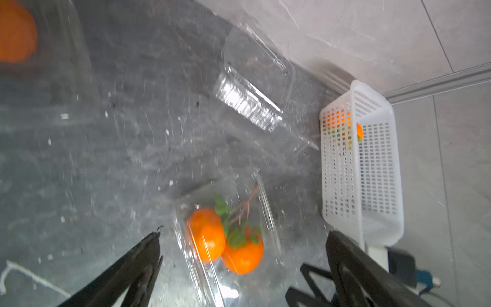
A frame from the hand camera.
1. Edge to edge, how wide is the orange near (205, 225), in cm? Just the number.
3.9
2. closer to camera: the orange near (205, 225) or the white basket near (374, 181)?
orange
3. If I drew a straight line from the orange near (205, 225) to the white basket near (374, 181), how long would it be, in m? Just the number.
0.540
